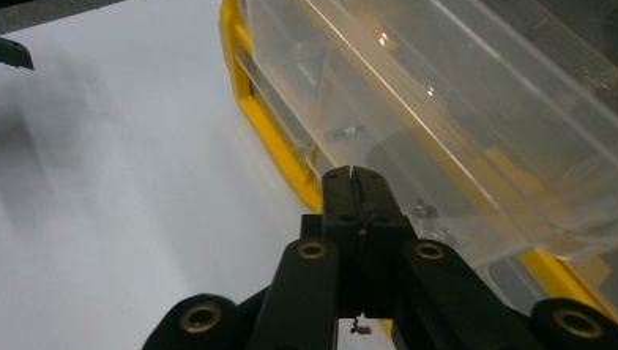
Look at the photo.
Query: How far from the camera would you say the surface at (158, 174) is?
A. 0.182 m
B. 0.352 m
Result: B.
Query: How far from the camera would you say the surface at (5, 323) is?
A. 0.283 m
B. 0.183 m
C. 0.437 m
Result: A.
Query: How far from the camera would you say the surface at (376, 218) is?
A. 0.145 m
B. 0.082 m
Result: B.
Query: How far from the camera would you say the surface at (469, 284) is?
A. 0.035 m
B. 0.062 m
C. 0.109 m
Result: B.
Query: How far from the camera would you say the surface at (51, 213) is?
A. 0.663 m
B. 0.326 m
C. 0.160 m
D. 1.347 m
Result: B.
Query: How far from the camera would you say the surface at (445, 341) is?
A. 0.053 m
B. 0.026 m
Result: A.
